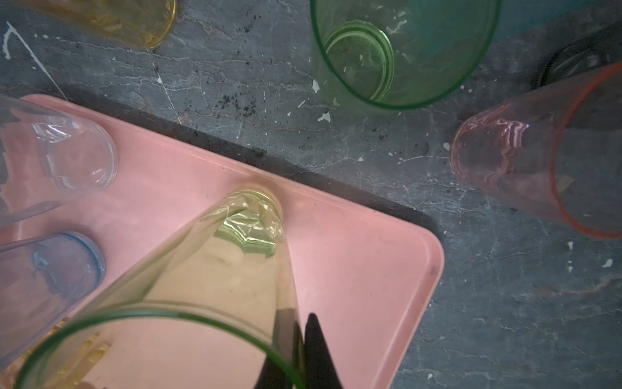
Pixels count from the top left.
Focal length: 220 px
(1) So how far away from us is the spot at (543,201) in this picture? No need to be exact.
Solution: 13 cm
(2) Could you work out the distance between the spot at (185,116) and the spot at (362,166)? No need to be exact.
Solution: 16 cm
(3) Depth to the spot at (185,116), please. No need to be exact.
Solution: 18 cm
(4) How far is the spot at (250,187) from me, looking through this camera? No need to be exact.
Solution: 19 cm
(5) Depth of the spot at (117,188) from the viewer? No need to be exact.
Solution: 19 cm
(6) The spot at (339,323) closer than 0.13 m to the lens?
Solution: No
